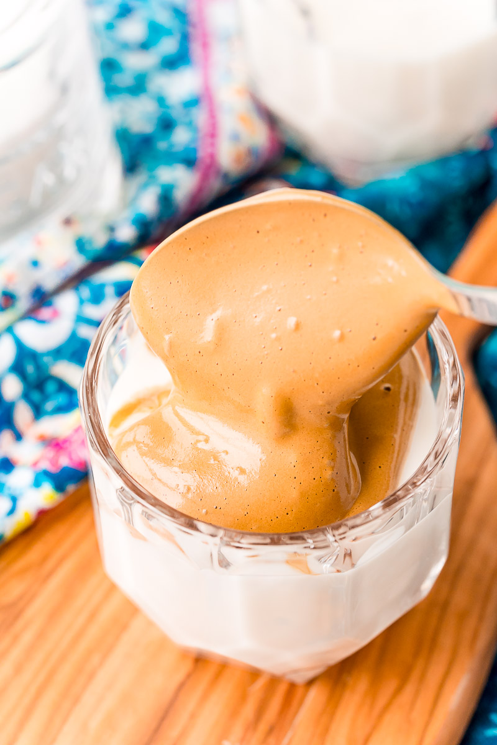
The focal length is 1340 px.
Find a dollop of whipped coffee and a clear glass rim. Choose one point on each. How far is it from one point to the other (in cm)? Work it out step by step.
Dollop of whipped coffee: pixel (279, 362), depth ~ 27.3 cm
Clear glass rim: pixel (255, 537), depth ~ 26.6 cm
Difference in the image plane ~ 3.5 cm
Depth difference = 27.3 - 26.6 = 0.7 cm
Total distance = sqrt(difference in the image plane**2 + depth difference**2) = sqrt(3.5**2 + 0.7**2) = 3.6 cm
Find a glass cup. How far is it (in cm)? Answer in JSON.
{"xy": [271, 570], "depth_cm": 27.2}
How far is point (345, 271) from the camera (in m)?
0.266
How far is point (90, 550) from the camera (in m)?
0.348
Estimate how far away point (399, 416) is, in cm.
29.4
